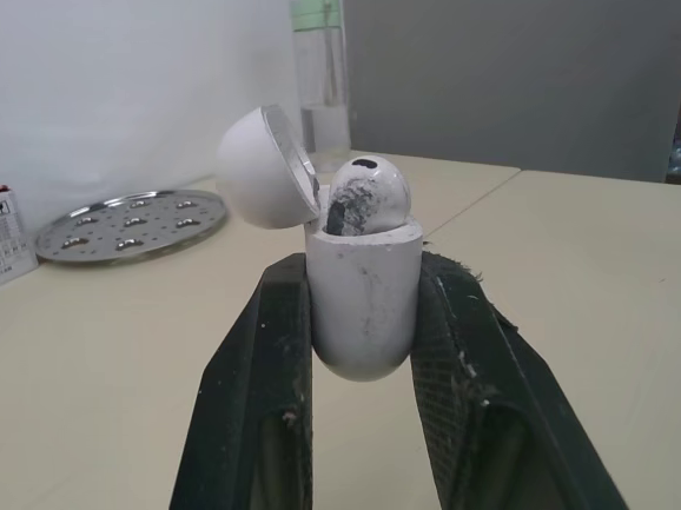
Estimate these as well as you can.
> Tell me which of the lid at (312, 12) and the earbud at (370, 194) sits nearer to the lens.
the earbud
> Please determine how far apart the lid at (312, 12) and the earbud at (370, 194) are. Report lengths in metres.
about 0.628 metres
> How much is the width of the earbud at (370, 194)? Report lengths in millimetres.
about 13 millimetres
